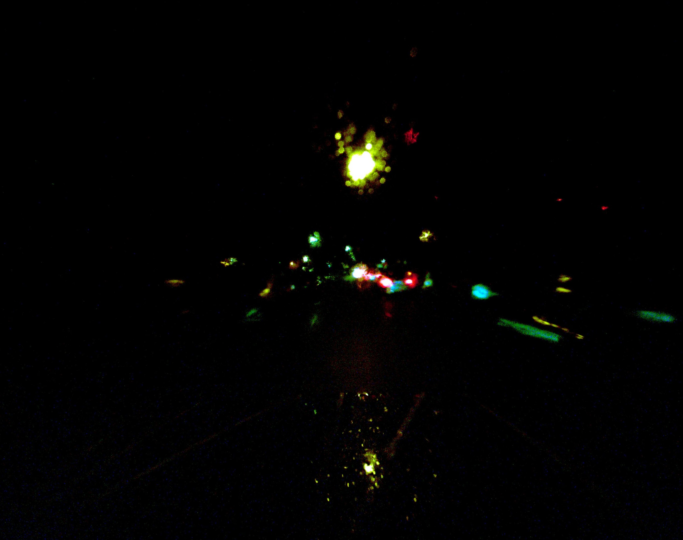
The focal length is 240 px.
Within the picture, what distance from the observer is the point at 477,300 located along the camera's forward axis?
1017 centimetres

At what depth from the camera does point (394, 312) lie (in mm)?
8713

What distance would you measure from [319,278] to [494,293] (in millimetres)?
11938

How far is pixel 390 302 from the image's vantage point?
1119 centimetres

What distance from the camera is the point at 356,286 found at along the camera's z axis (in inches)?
857

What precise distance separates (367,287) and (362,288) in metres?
0.90

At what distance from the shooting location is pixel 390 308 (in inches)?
378

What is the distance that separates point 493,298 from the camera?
9.72m

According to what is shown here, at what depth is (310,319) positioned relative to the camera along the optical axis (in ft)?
27.2

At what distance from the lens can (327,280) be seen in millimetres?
30994

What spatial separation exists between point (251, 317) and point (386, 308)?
5334mm

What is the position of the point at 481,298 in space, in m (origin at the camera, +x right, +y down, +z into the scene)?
(5.67, 1.06, 9.83)

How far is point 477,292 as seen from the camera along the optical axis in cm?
983

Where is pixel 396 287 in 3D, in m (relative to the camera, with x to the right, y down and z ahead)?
(2.85, 0.80, 12.78)

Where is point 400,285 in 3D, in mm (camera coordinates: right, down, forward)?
(3111, 683, 12885)

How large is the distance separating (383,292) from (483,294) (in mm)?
6949
